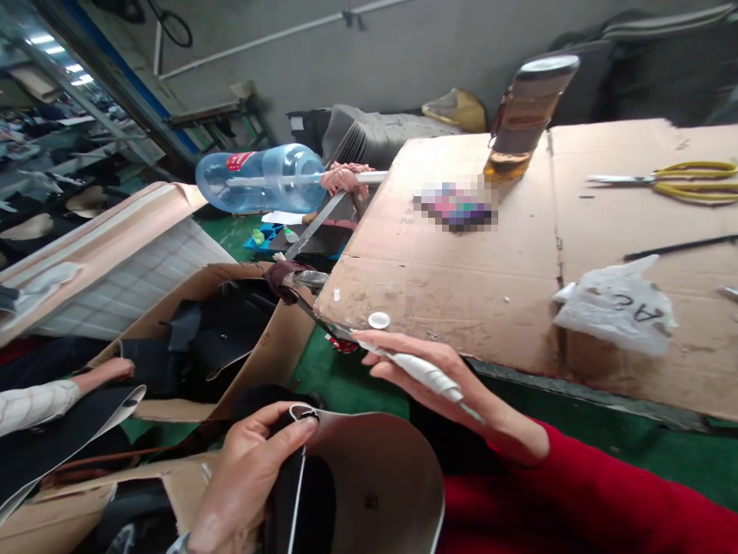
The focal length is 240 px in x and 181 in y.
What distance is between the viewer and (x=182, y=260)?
0.958 metres

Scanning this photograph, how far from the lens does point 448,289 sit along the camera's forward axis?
0.389 m

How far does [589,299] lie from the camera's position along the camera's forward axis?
30.3 centimetres

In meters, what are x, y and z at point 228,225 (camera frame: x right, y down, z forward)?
(-1.155, -0.561, 1.839)

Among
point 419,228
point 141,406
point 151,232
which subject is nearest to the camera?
point 419,228

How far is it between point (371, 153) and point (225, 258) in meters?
0.905

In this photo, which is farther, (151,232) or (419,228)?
(151,232)

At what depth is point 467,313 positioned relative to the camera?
1.183 feet

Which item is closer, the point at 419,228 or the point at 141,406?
the point at 419,228

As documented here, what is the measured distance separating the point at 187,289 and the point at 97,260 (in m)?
0.317

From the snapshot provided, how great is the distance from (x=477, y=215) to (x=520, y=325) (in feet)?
0.879

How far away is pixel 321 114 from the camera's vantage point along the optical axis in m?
1.376

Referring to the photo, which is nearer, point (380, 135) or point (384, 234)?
point (384, 234)

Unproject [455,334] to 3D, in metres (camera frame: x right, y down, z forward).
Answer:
(0.114, 0.104, 0.345)

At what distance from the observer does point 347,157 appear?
875mm

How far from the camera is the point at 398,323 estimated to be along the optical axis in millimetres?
365

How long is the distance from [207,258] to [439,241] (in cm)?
106.7

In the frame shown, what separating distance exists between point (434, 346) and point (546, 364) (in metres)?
0.168

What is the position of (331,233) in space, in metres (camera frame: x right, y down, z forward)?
(-0.208, -0.306, 1.260)

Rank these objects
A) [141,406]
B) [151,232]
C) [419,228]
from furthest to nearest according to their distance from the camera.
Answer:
1. [151,232]
2. [141,406]
3. [419,228]

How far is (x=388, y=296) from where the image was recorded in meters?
0.392

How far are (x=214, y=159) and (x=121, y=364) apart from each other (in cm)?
84.1

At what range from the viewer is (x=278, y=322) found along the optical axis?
0.736 m
